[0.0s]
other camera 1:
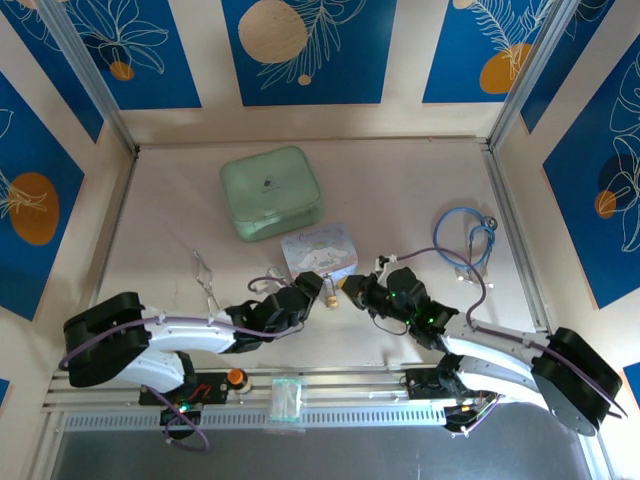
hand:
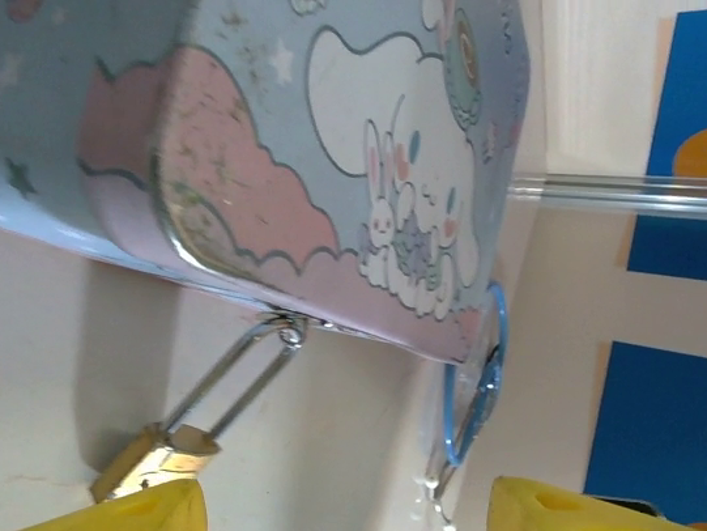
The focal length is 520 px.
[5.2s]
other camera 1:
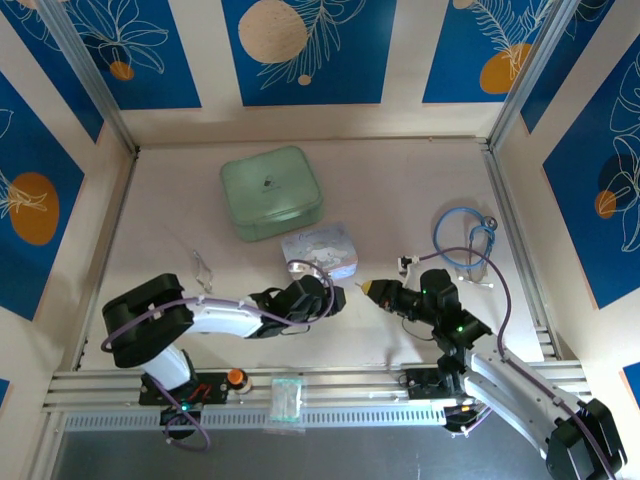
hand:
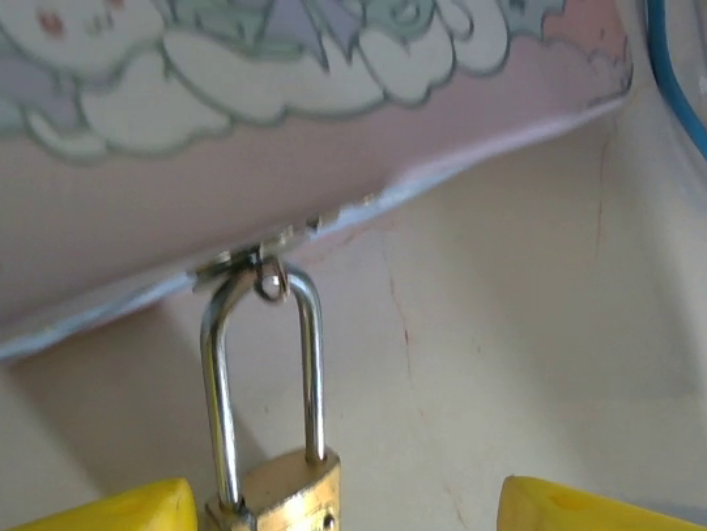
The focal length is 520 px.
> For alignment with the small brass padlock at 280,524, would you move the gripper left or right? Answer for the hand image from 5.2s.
Left
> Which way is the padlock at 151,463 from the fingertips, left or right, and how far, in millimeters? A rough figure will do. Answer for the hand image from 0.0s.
Left 53 mm
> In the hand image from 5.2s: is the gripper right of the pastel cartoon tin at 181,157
Yes
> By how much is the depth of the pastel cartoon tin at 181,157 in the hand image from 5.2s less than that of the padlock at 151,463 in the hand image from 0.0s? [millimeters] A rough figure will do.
94 mm
